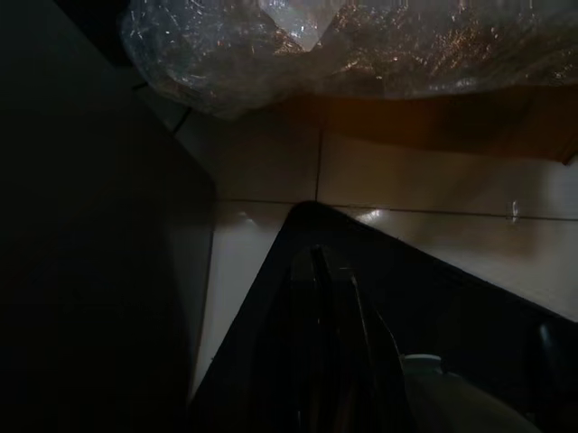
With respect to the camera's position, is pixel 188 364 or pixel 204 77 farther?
pixel 188 364

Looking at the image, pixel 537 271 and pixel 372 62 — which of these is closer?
pixel 372 62

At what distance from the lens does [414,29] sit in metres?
0.313

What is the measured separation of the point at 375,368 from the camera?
6.7cm

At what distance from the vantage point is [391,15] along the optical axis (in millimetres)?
308

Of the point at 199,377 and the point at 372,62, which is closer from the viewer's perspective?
the point at 372,62

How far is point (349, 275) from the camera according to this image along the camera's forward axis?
0.086 meters

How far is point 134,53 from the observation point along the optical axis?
36.9 cm

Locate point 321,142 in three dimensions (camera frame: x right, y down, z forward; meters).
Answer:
(0.061, -0.149, 0.684)

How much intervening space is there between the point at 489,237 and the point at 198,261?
19.43 inches

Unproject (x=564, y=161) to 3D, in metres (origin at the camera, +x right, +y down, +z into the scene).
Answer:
(0.355, -0.076, 0.454)

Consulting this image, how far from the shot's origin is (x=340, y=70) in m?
0.351

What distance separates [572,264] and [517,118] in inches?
12.77

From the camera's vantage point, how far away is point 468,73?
336 millimetres

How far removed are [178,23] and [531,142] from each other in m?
0.433

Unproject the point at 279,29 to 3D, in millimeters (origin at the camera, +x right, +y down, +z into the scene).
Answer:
(-10, -174, 323)

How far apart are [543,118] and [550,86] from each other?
6.1cm

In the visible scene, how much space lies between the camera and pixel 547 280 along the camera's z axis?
58.2 cm

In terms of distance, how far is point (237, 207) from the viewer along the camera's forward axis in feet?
2.209

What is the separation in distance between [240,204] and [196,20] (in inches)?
14.84

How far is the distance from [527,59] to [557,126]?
0.139 meters
